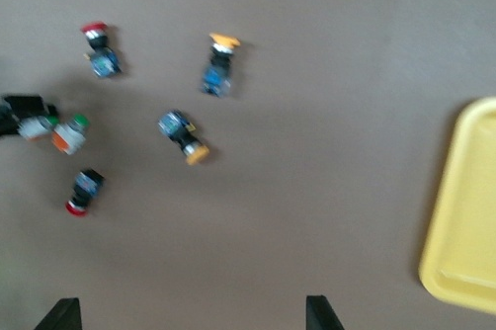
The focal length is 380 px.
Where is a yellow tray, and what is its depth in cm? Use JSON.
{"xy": [477, 259], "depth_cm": 50.1}
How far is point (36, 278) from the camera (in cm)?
75.6
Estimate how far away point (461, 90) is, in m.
0.468
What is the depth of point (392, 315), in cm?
55.2
